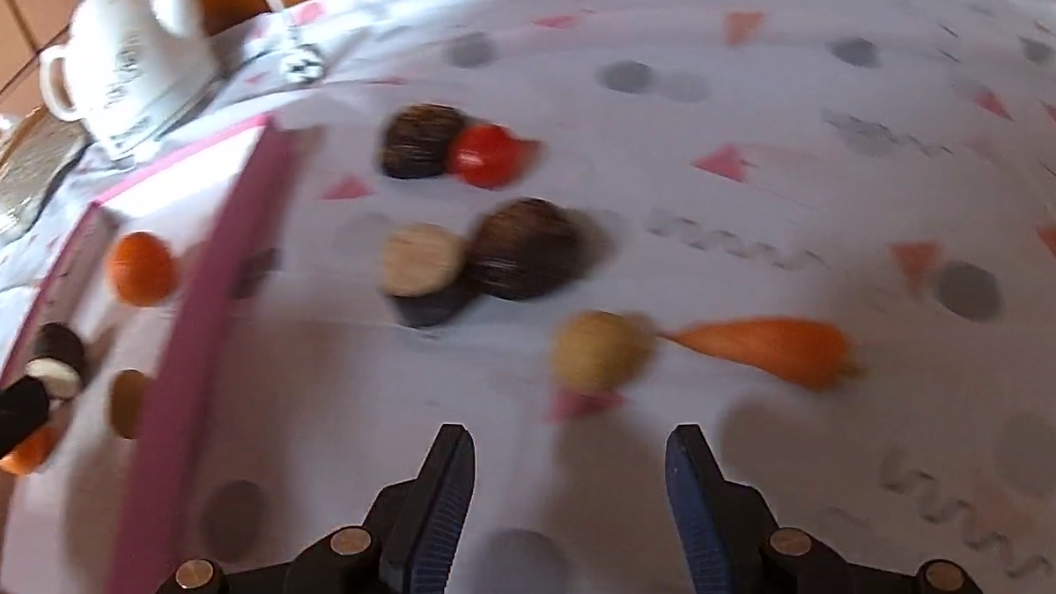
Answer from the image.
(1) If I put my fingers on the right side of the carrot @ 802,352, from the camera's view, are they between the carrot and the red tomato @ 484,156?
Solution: No
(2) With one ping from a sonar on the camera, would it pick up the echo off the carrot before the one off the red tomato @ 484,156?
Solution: Yes
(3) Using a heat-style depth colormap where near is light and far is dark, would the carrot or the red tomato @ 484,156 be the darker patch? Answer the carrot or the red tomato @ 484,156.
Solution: The red tomato
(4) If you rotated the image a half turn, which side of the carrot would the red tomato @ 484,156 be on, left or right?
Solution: Right
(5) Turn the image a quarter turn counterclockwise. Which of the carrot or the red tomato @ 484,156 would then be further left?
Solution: The red tomato
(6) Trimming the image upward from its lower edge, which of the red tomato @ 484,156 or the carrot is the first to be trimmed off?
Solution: The carrot
